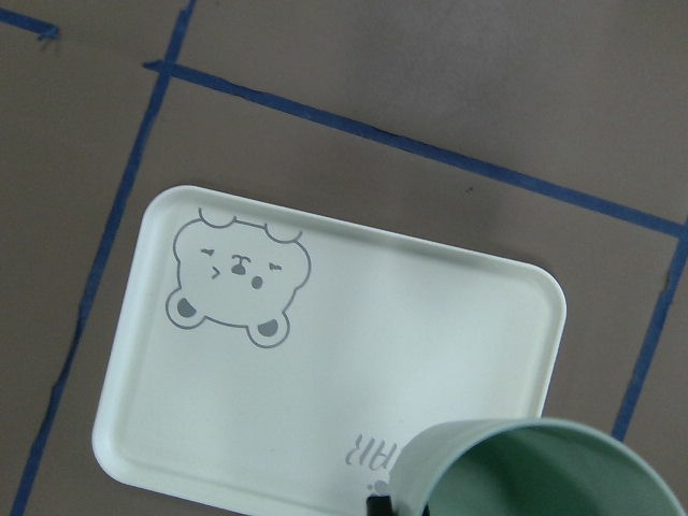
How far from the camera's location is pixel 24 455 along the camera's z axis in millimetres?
373

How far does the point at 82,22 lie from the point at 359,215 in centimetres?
25.4

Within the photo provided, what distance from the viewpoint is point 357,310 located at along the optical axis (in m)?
0.364

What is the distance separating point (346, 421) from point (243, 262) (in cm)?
13.9

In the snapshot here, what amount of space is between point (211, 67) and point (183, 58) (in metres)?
0.022

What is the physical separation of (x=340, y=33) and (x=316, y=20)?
0.020 meters

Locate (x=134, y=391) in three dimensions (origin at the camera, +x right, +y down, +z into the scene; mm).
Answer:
(-156, 100, 368)

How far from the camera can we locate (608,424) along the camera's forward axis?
36.0 cm

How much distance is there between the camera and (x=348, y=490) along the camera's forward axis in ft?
1.197

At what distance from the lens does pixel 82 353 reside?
0.372 m

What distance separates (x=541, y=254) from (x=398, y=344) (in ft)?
0.403

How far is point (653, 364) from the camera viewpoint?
1.176ft

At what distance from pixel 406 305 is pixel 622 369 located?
0.533ft

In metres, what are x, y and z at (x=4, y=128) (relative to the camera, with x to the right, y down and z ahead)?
(-0.257, -0.097, 0.373)

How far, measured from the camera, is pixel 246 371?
1.202 ft

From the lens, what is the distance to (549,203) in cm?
36.0

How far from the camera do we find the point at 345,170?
1.197 ft

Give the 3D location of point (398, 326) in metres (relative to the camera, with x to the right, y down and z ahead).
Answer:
(0.039, 0.051, 0.363)
